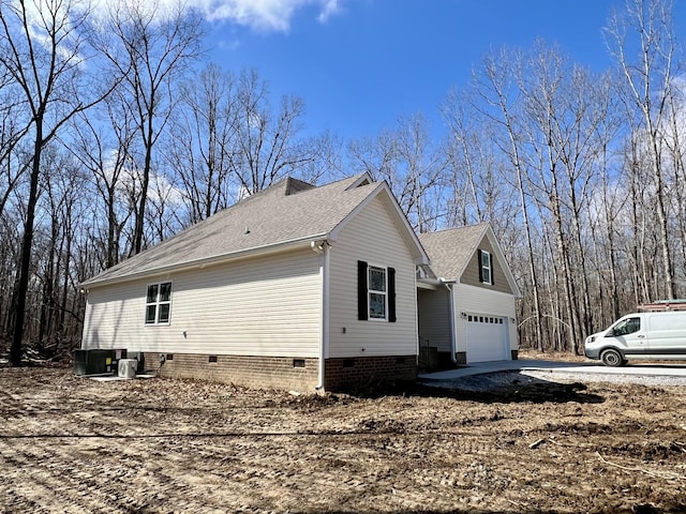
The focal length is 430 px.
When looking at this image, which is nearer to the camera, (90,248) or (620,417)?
(620,417)

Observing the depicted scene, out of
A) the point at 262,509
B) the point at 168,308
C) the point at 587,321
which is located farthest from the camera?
the point at 587,321

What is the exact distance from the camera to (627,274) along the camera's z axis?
3500 cm

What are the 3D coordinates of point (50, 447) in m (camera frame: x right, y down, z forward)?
(-3.58, 2.33, 5.33)

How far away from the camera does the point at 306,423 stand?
6.83 meters

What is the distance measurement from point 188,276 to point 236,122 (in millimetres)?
18769

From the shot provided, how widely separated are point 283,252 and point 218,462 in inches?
239

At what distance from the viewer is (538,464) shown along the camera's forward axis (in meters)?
4.64

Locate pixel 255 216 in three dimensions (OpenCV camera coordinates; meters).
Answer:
(-2.87, -1.32, 14.27)

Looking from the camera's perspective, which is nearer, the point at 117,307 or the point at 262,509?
the point at 262,509

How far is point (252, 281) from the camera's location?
10.9m

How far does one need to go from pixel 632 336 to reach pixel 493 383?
6.35m

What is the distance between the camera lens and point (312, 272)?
9.77 metres

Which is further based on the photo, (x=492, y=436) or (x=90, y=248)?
(x=90, y=248)

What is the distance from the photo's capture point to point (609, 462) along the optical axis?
186 inches

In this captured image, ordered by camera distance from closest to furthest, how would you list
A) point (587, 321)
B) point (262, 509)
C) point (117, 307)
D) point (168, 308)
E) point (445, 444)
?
point (262, 509), point (445, 444), point (168, 308), point (117, 307), point (587, 321)

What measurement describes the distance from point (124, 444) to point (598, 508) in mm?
5166

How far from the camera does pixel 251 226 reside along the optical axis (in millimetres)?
13203

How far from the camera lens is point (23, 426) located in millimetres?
6484

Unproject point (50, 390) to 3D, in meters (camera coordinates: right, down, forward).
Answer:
(-7.03, 3.21, 10.45)

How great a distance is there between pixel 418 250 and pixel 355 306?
10.6ft

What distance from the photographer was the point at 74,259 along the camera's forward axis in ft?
114

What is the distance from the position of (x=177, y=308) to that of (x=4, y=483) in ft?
29.8
